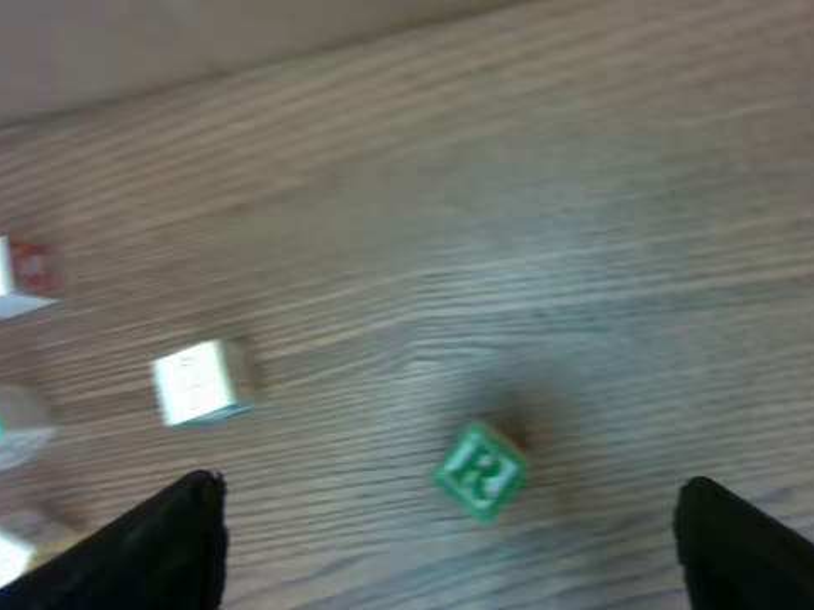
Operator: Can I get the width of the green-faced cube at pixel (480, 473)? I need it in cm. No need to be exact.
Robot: 3 centimetres
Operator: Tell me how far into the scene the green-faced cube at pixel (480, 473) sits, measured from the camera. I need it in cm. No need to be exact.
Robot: 22 centimetres
